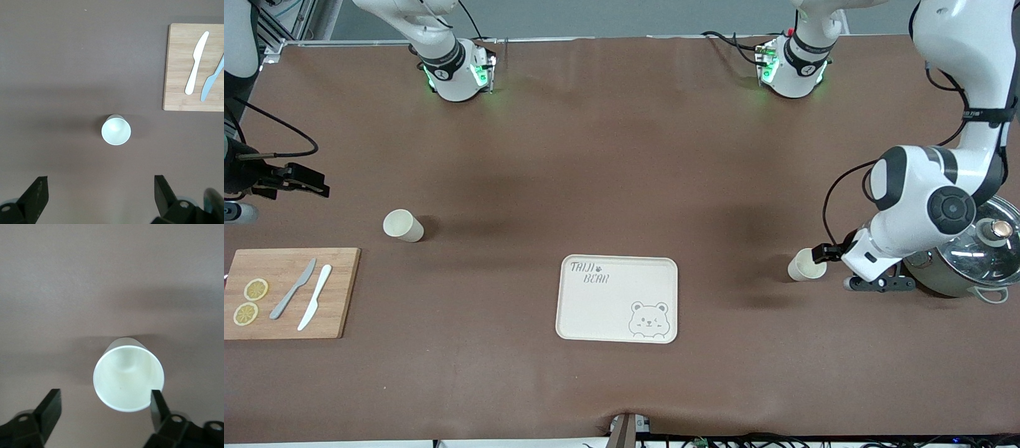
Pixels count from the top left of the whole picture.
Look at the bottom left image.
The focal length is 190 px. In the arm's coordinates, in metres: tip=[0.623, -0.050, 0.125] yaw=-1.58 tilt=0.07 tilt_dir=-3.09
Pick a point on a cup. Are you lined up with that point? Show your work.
Cup: pixel (128, 374)
Spot straight below the gripper: (110, 358)
Error right in the picture ≈ 0.027 m
Error up in the picture ≈ -0.022 m
Picture right, in the arm's axes = (cos(yaw), sin(yaw)) = (cos(-1.58), sin(-1.58)) = (-0.009, -1.000)
Picture up, in the arm's axes = (-sin(yaw), cos(yaw)) = (1.000, -0.009)
Move = error right × picture right + error up × picture up = 0.027 × (-0.009, -1.000) + (-0.022) × (1.000, -0.009) = (-0.022, -0.027) m
Target = tip + move = (0.623, -0.050) + (-0.022, -0.027) = (0.601, -0.077) m
Distance to move = √((-0.022)² + (-0.027)²) = 0.035 m
Lined up (within 0.02 m)? 0.035 ≥ 0.02, so no
